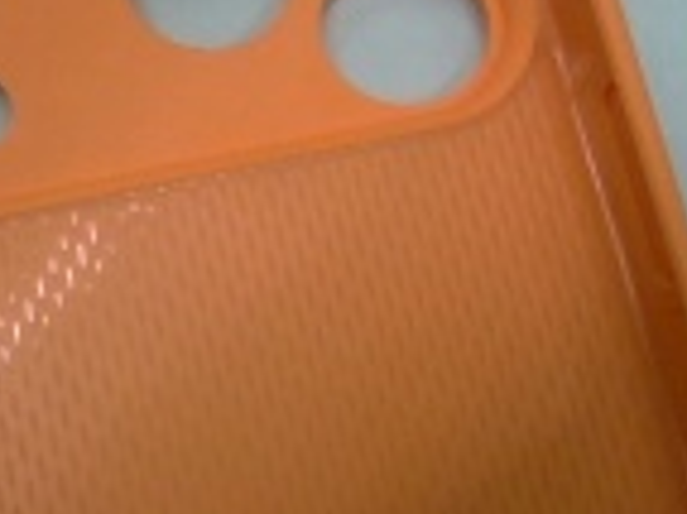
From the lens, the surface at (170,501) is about 3.7 inches away.
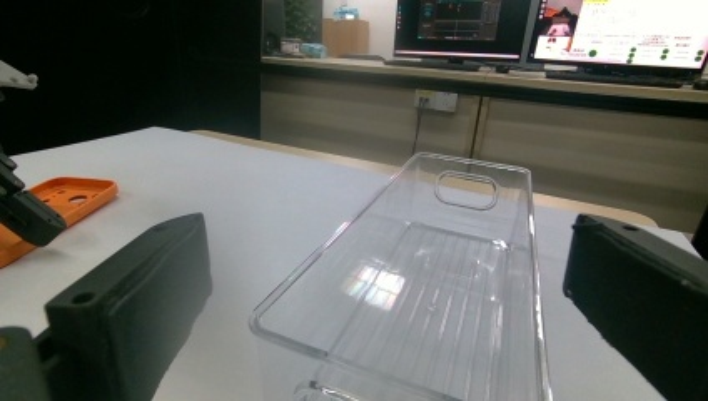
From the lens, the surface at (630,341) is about 2.8 inches away.
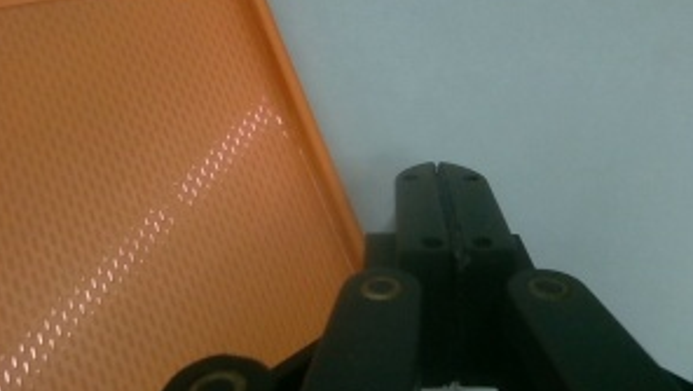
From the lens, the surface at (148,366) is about 3.7 inches away.
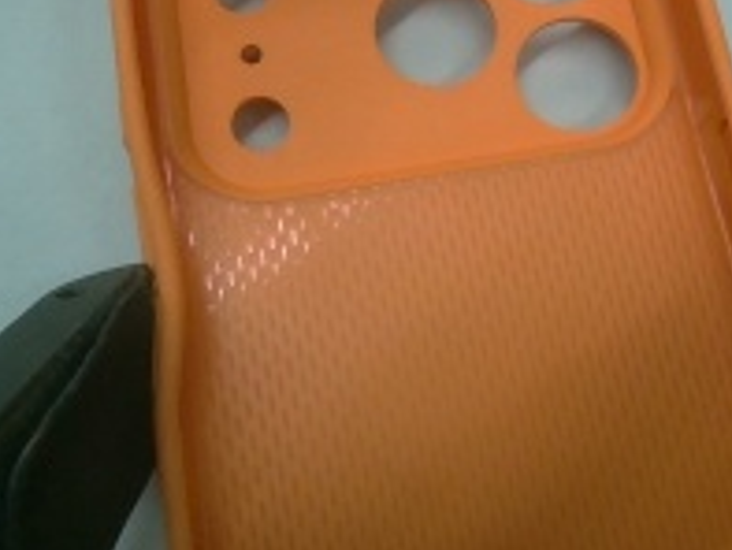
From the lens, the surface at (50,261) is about 4.4 inches away.
